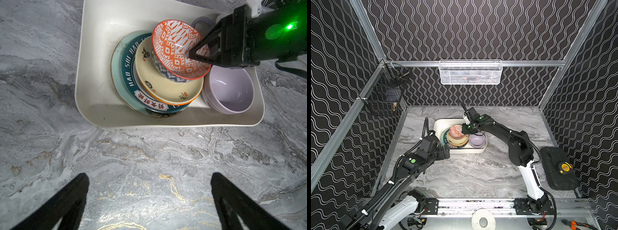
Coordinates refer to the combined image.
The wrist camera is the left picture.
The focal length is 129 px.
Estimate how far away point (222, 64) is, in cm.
21.6
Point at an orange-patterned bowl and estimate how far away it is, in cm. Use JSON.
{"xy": [172, 45], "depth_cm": 27.8}
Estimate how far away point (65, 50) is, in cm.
27.0
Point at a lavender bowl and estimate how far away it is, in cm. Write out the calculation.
Location: (230, 89)
Edges: (203, 87), (254, 93)
Size in the image = sqrt((254 - 203)^2 + (93 - 87)^2) = 51 px
Real size ≈ 11.5 cm
Distance from the camera = focal length * real size / size in the image = 129 * 11.5 / 51 = 29.1 cm
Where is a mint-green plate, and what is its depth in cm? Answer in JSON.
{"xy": [116, 79], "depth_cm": 25.6}
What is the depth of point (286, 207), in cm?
32.0
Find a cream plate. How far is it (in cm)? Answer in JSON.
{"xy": [160, 87], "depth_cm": 25.9}
